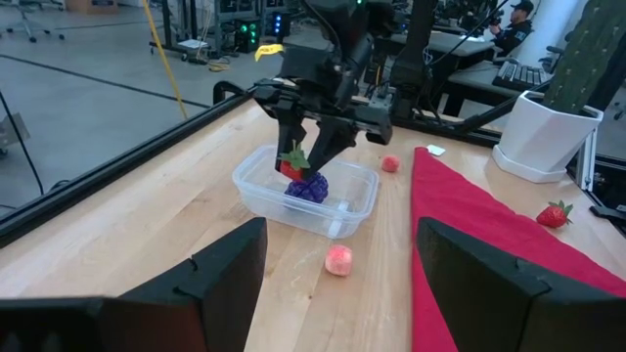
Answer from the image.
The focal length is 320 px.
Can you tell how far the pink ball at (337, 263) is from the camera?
32.5 cm.
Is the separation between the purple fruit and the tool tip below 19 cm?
No.
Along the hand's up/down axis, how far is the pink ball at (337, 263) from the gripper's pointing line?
Down: 13.7 cm.
